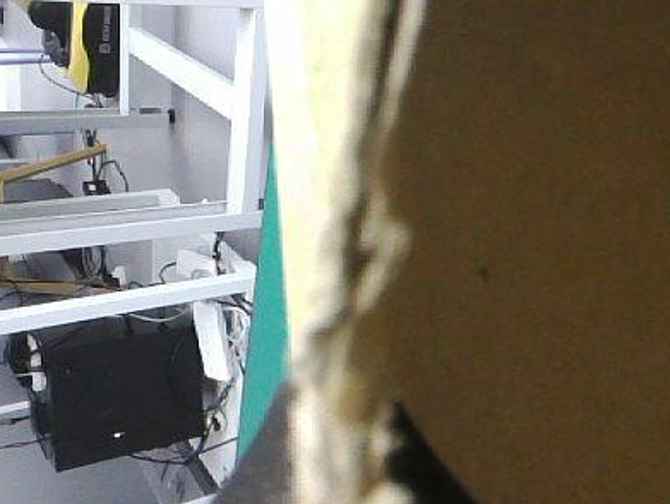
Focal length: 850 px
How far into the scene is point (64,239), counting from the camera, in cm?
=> It's about 207.8 centimetres away.
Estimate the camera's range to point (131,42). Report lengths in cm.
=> That's 303.8 centimetres.
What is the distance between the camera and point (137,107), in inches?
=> Point (137,107) sits about 130.5 inches away.
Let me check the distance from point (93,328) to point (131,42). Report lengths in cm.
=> Roughly 113.2 centimetres.
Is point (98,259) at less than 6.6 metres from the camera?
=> yes
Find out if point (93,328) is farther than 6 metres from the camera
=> no
